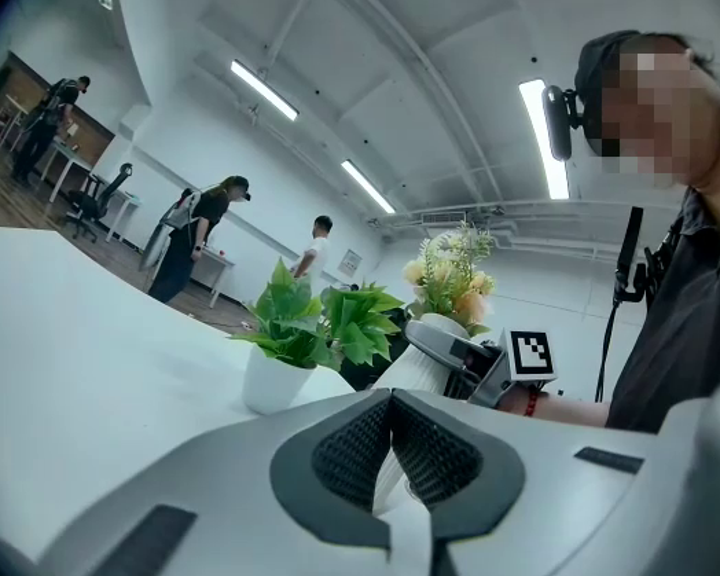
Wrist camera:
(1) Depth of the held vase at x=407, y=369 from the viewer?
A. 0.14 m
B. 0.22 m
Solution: B. 0.22 m
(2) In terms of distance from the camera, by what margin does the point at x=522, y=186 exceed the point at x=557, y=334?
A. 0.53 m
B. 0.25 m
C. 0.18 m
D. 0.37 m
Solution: D. 0.37 m
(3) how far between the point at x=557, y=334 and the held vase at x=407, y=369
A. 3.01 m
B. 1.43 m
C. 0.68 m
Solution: A. 3.01 m
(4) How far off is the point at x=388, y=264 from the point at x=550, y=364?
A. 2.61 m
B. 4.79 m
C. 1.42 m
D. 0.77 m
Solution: B. 4.79 m
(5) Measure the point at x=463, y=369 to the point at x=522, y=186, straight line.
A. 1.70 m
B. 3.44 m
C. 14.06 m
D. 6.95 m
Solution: B. 3.44 m
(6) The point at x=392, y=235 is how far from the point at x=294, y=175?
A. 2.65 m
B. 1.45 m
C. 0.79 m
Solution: A. 2.65 m
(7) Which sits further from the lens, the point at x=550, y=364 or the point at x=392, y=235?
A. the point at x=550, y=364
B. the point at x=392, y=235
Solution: B. the point at x=392, y=235
